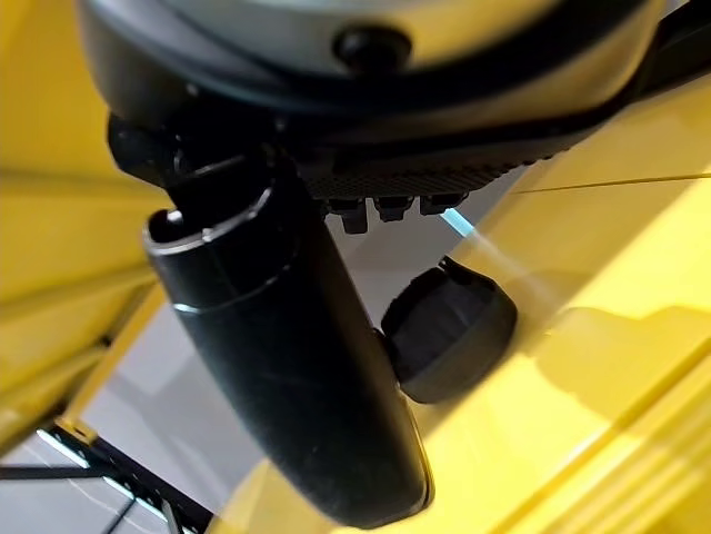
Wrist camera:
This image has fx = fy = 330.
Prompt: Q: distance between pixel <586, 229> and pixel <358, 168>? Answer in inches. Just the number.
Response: 12.8

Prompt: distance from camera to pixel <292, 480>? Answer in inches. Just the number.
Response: 3.2

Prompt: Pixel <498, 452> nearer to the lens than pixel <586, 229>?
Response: yep

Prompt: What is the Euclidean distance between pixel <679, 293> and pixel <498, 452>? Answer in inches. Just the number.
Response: 5.7

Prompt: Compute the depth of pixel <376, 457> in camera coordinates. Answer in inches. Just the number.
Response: 3.1

